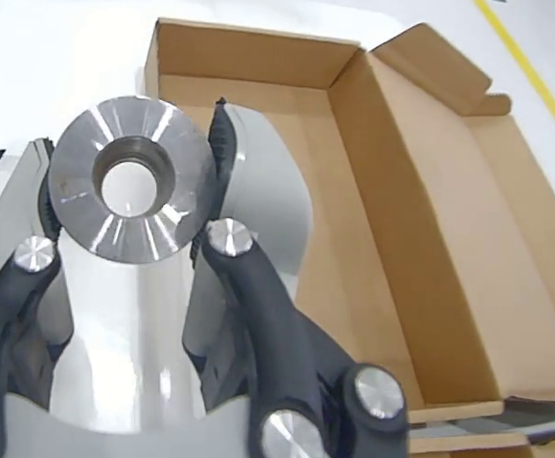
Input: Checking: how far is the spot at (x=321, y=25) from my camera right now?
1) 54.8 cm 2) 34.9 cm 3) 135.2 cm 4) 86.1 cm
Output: 1
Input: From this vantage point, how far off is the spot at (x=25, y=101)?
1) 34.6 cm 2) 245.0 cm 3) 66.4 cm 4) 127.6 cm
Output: 1
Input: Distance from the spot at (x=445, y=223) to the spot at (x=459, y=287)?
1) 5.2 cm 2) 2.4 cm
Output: 1
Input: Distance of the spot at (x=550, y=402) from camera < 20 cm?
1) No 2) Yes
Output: 1
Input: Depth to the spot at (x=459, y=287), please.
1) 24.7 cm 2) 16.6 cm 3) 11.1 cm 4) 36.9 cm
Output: 4
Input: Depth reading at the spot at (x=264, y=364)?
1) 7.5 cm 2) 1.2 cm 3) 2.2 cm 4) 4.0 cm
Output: 1
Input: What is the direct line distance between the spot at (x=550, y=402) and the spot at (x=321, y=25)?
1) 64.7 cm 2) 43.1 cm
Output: 2
